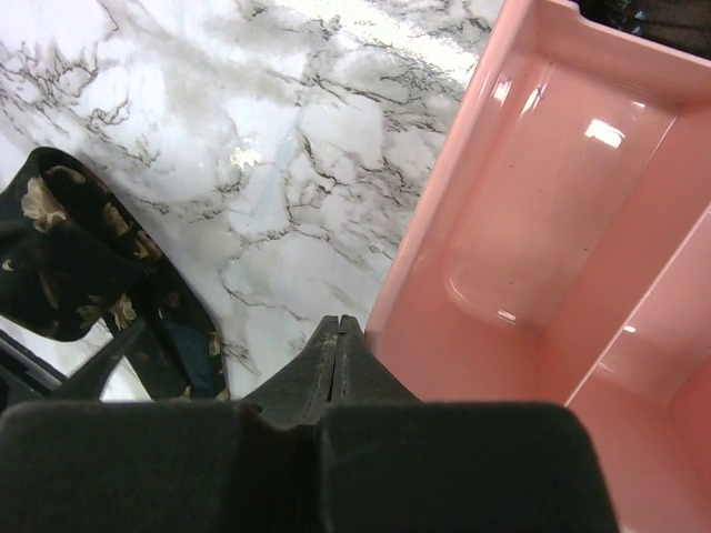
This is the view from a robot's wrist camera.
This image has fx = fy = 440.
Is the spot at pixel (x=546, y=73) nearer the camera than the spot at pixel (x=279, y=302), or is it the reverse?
spot at pixel (x=546, y=73)
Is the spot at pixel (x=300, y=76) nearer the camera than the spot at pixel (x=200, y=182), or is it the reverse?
spot at pixel (x=300, y=76)
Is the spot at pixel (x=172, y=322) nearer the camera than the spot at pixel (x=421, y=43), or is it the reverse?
spot at pixel (x=421, y=43)
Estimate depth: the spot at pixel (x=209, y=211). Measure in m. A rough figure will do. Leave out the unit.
0.24
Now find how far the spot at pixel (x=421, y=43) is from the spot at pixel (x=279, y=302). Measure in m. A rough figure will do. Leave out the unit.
0.15
